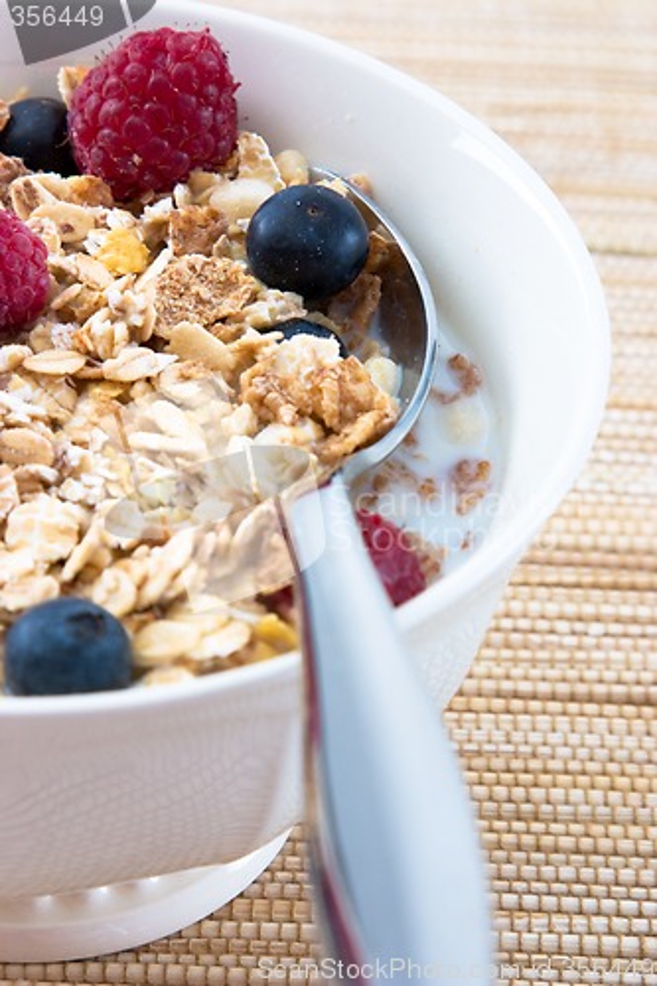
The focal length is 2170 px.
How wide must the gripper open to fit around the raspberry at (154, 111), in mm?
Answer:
22 millimeters
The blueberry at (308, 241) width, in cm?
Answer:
Something like 1.4 centimeters.
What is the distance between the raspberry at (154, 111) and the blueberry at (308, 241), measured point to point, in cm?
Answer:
Somewhere around 2.7 centimeters.
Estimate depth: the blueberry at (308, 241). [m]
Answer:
About 0.249 meters from the camera.
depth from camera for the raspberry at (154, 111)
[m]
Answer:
It's about 0.260 meters away.
